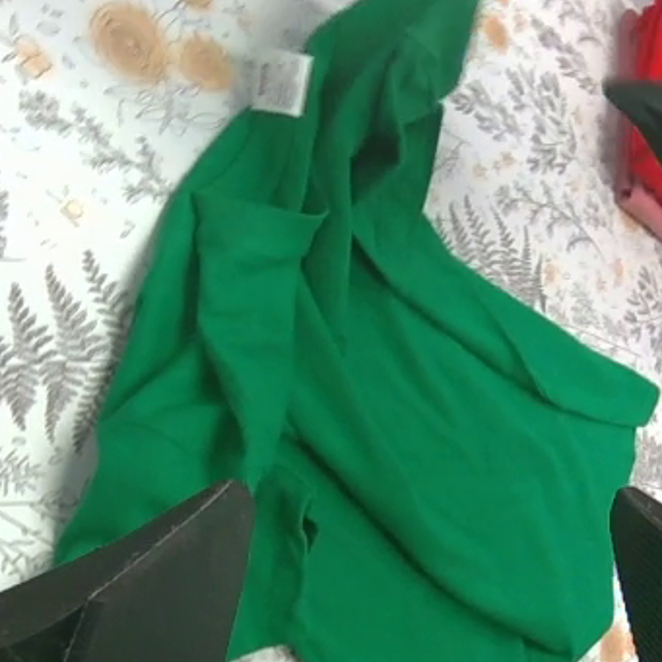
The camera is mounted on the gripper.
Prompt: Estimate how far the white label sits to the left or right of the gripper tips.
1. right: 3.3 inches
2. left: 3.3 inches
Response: 2.

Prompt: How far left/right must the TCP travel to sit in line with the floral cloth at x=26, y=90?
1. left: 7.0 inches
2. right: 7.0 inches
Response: 1.

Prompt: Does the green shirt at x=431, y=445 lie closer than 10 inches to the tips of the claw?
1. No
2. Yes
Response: 1.

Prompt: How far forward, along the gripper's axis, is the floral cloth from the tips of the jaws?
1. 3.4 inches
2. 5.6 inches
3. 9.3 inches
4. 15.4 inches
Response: 3.

